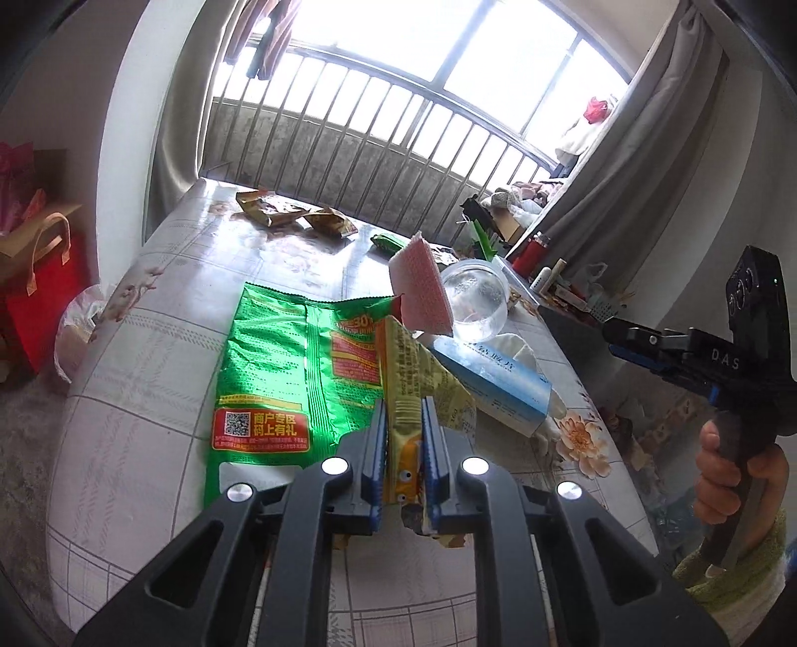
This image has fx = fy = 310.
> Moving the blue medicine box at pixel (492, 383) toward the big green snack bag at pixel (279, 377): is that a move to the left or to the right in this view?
Left.
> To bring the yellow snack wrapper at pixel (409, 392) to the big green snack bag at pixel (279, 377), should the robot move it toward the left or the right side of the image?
Left.
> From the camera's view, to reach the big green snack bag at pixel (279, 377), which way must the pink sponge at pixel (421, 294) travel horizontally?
Left.
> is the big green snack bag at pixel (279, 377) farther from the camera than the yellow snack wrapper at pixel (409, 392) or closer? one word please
Farther.
